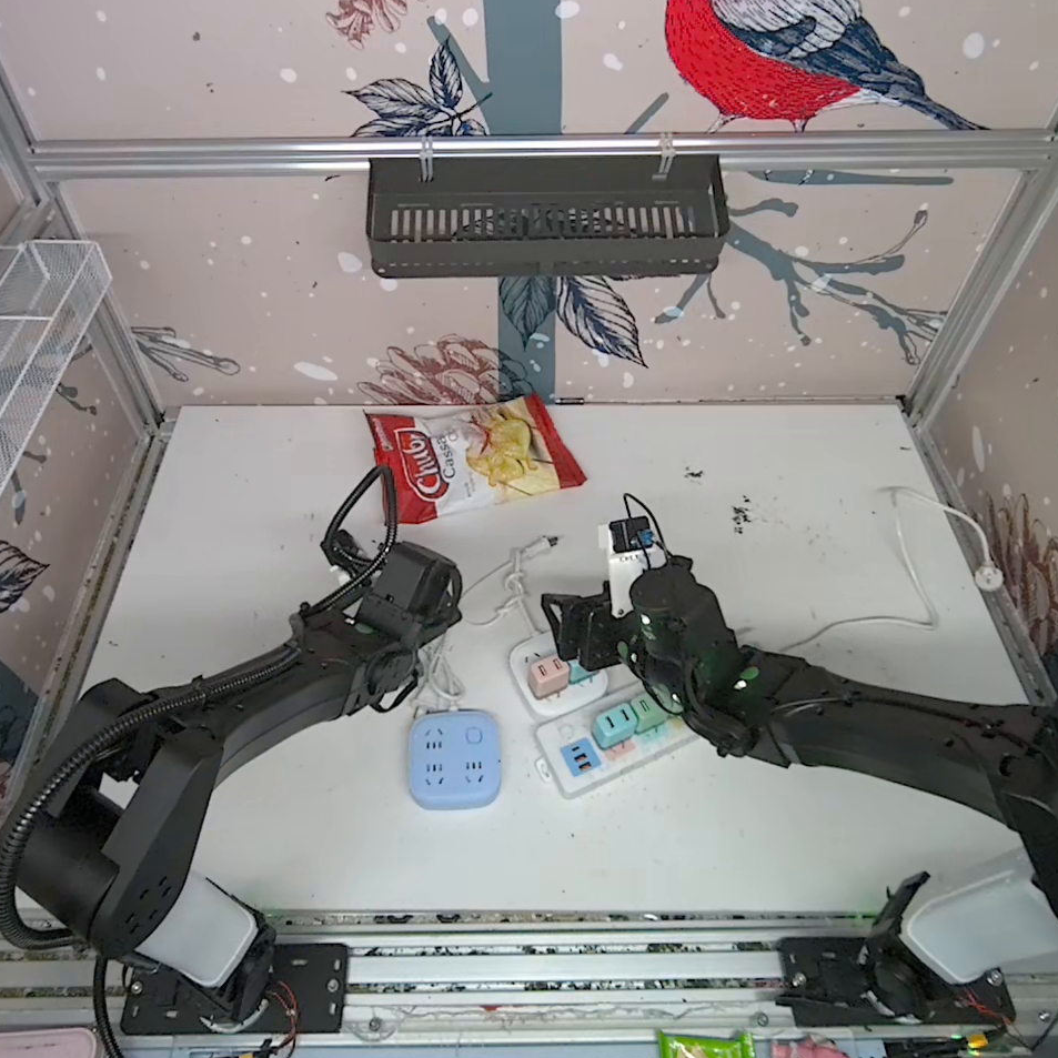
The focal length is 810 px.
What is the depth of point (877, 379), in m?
1.239
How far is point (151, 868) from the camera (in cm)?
44.5
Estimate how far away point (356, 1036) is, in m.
0.730
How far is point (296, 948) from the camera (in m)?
0.766
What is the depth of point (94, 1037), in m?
0.707
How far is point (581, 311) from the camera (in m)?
1.158
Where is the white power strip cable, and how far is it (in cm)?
(988, 577), 101.7 cm
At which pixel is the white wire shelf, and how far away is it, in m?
(36, 309), 0.920 m
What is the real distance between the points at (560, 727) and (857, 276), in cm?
73.2
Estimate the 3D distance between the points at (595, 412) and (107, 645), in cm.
74.1
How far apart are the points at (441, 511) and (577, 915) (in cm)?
50.7
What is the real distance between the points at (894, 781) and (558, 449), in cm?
68.2
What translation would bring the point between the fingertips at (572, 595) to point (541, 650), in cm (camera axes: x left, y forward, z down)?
2.9, 7.7, 7.5
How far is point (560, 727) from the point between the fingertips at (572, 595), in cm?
14.9
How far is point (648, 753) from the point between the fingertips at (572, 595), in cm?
18.8
